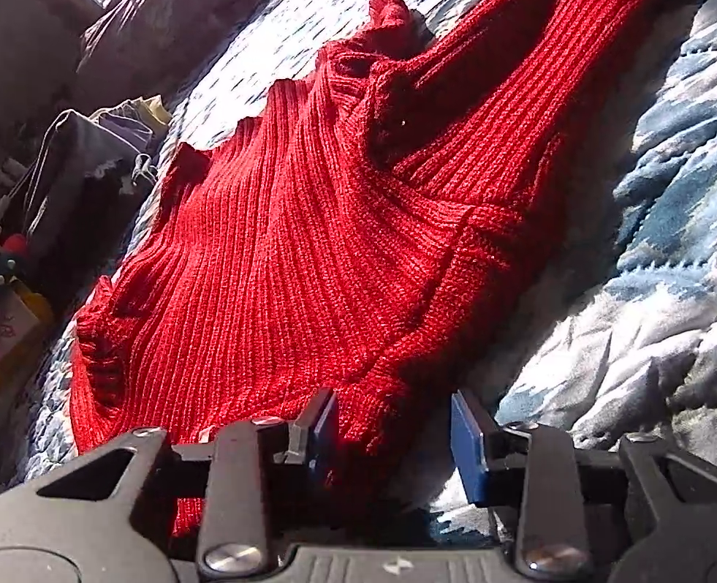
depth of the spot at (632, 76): 173 millimeters
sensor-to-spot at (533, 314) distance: 159 millimeters
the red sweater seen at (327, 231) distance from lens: 217 millimeters
